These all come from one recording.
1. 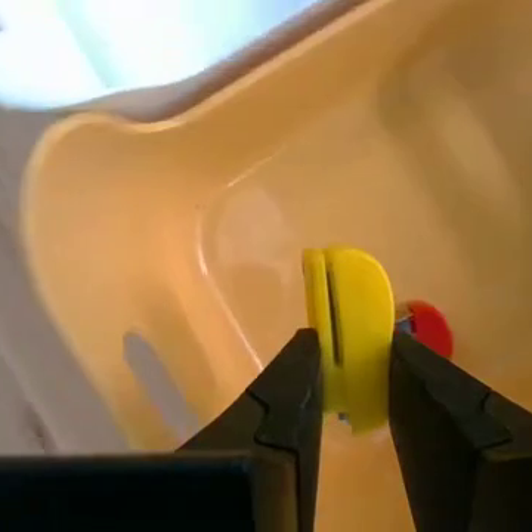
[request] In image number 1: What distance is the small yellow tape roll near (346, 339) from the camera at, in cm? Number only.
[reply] 9.7
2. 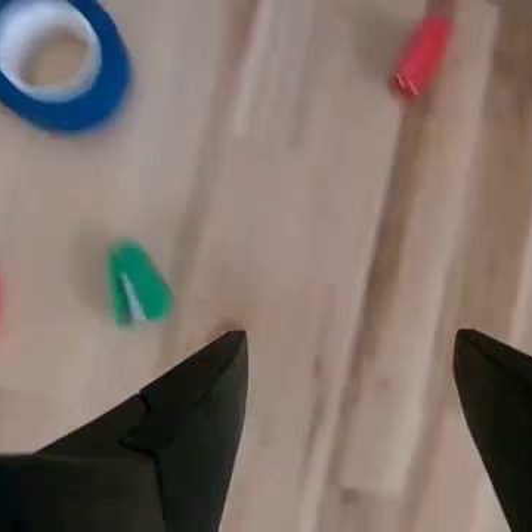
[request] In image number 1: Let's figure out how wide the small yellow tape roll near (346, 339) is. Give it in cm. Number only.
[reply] 1.6
